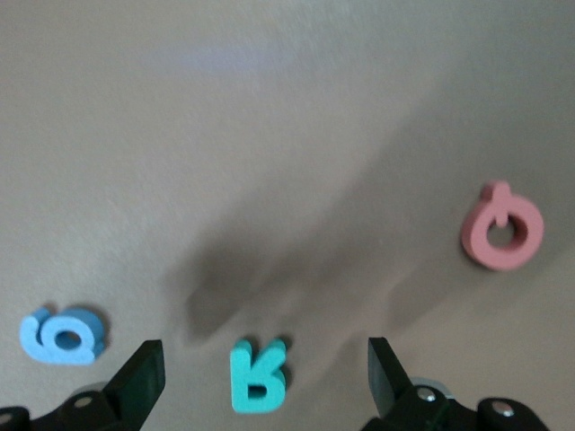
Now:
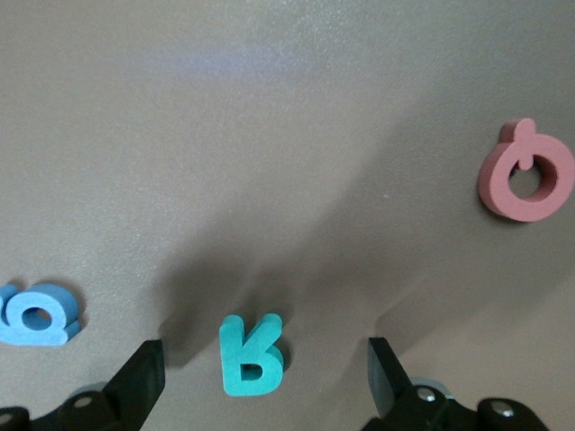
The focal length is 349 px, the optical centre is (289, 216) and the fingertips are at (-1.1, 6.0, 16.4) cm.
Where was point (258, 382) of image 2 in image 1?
[263, 401]
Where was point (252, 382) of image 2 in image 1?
[257, 400]
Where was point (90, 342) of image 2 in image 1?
[114, 360]
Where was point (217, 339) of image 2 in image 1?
[228, 362]
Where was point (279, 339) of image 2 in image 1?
[283, 363]
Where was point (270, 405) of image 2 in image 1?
[272, 421]
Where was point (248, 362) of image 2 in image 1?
[255, 383]
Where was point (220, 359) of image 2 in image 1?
[230, 379]
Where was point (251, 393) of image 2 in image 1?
[256, 411]
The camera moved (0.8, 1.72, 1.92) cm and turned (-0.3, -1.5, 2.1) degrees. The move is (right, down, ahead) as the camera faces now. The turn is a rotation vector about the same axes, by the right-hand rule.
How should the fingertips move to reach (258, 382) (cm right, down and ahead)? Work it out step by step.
Match in image 1: (263, 401)
Lens distortion: small
Corrected for the turn = (263, 401) rotated by (0.3, 1.5, -2.1) degrees = (279, 399)
Parallax in x = 279 - 258 = 21 px
Pixels from centre = 279 - 289 = -10 px
Depth = (focal length * move right - pixels from centre * move ahead) / parallax = (349 * 0.8 - (-10) * 1.92) / 21 = (279.2 - (-19.2)) / 21 = 298.4 / 21 = 14.2 cm
Right of the camera = (x - centre x) * depth / focal length = (258 - 289) * 14.2 / 349 = -1.3 cm
Down from the camera = (y - centre y) * depth / focal length = (382 - 216) * 14.2 / 349 = 6.8 cm
Offset = (right, down, depth) - fingertips = (-1.3, 6.8, 14.2) - (-1.1, 6.0, 16.4) = (-0.2, 0.8, -2.2) cm
Would closing now pinch that exact spot? yes
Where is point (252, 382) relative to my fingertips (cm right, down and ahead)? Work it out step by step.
Match in image 1: (257, 400)
Lens distortion: small
Corrected for the turn = (257, 400) rotated by (0.3, 1.5, -2.1) degrees = (273, 398)
Parallax in x = 273 - 252 = 21 px
Pixels from centre = 273 - 289 = -16 px
Depth = (focal length * move right - pixels from centre * move ahead) / parallax = (349 * 0.8 - (-16) * 1.92) / 21 = (279.2 - (-30.72)) / 21 = 309.92 / 21 = 14.8 cm
Right of the camera = (x - centre x) * depth / focal length = (252 - 289) * 14.8 / 349 = -1.6 cm
Down from the camera = (y - centre y) * depth / focal length = (382 - 216) * 14.8 / 349 = 7.0 cm
Offset = (right, down, depth) - fingertips = (-1.6, 7.0, 14.8) - (-1.1, 6.0, 16.4) = (-0.5, 1.0, -1.6) cm
Would closing now pinch that exact spot? yes
